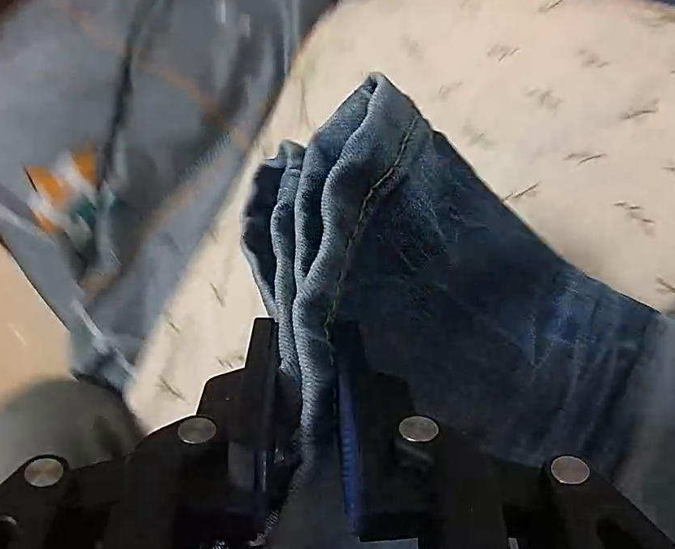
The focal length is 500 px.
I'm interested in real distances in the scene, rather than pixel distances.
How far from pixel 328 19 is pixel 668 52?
296 millimetres

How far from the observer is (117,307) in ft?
1.230

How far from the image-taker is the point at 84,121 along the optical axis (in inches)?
15.37

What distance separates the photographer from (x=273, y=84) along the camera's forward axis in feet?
1.356

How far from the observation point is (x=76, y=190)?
390mm

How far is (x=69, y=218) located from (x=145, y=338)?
0.449ft

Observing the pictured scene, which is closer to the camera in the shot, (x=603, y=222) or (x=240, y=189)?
(x=603, y=222)

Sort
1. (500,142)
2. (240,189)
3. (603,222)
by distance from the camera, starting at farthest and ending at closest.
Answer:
(240,189) > (500,142) > (603,222)

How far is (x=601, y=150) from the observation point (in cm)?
23.4

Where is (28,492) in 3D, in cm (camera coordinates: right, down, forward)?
(-4.3, 3.3, 5.7)

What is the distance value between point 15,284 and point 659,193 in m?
1.406

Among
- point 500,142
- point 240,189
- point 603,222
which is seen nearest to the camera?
point 603,222

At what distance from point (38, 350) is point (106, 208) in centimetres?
85.6

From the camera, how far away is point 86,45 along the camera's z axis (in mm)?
395

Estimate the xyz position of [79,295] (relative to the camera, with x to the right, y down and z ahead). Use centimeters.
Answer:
(-21.9, 2.4, 38.8)

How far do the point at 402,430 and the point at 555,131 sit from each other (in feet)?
0.782

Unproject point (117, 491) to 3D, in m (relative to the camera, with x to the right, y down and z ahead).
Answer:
(-0.032, 0.035, 0.067)

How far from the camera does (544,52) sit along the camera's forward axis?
0.291 meters

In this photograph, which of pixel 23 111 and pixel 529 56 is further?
pixel 23 111

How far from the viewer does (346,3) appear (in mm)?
407

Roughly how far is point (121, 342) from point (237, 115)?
0.220 metres

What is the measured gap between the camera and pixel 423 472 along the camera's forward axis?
72mm
